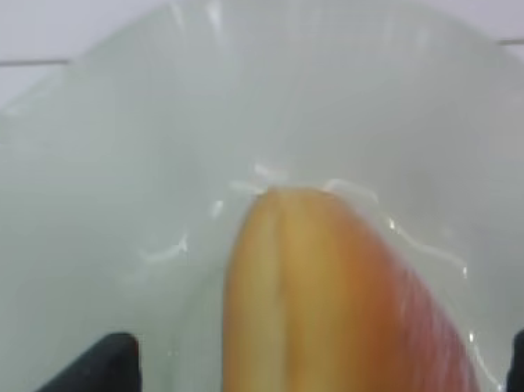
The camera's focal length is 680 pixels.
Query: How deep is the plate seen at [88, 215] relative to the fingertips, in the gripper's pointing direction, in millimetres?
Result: 104 millimetres
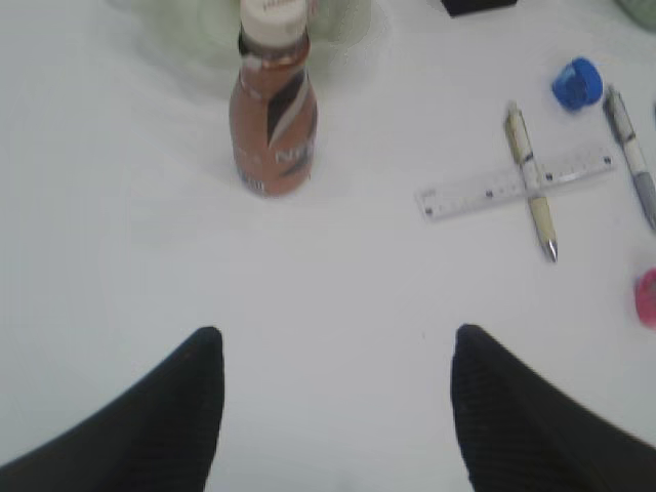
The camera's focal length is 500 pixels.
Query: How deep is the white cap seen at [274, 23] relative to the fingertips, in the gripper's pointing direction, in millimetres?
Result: 159 millimetres
